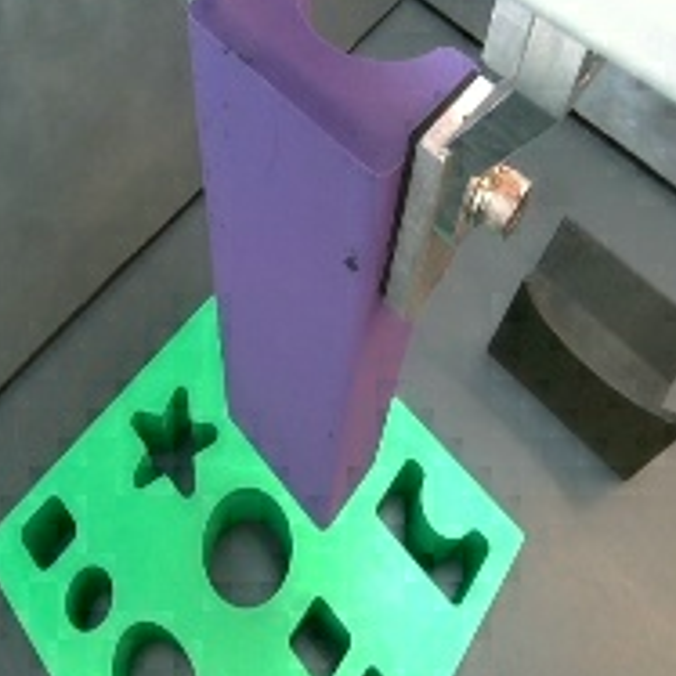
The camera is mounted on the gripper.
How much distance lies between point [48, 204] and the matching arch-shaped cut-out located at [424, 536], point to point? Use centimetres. ~32 cm.
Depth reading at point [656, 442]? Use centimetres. ~39 cm.
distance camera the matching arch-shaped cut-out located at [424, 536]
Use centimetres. ~36 cm.
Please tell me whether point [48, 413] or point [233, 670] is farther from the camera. Point [48, 413].
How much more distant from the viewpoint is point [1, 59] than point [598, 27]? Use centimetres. ~29 cm.
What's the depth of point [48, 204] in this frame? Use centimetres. ~40 cm.
